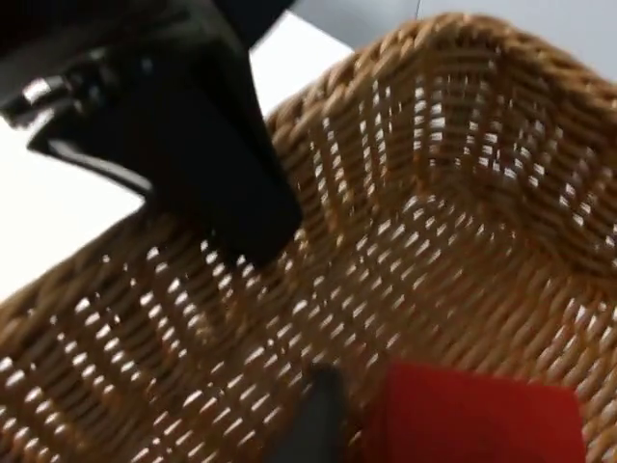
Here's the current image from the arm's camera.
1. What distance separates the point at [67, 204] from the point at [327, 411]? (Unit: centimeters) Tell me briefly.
I get 34.8 cm.
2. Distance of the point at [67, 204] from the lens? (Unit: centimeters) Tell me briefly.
Close to 40.1 cm.
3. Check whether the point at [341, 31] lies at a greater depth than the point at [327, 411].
yes
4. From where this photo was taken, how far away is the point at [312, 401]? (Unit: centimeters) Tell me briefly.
9.8 cm or so.
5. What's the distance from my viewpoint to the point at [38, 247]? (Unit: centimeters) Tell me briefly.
Its depth is about 37.0 cm.
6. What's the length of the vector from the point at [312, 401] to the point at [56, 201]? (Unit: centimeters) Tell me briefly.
Around 35.2 cm, point to point.
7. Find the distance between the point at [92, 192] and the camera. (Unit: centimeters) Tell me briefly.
The depth is 41.2 cm.
